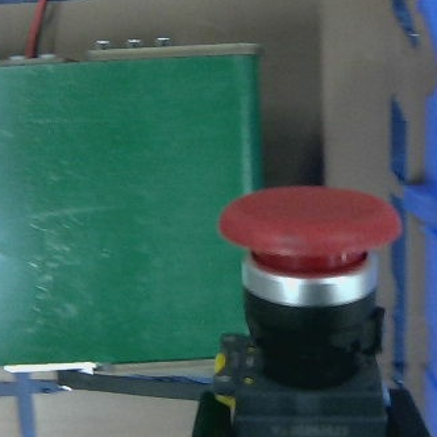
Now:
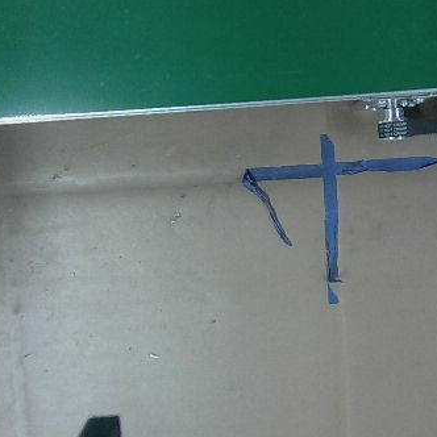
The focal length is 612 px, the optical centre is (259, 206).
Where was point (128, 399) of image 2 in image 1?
out of view
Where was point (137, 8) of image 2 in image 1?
out of view
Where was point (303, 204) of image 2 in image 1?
out of view
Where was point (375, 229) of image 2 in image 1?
out of view
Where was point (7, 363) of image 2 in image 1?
out of view
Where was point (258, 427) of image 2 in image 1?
out of view
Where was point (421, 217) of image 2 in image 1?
out of view
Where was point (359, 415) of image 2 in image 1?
out of view
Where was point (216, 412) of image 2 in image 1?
out of view
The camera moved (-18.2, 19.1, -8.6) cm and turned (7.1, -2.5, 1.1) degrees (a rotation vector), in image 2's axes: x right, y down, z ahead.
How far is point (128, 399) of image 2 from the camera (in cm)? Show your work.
Match in image 1: out of view, so can't triangulate
Estimated depth ≈ 47.3 cm
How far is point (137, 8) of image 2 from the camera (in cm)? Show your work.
Match in image 1: out of view, so can't triangulate
Estimated depth ≈ 38.9 cm
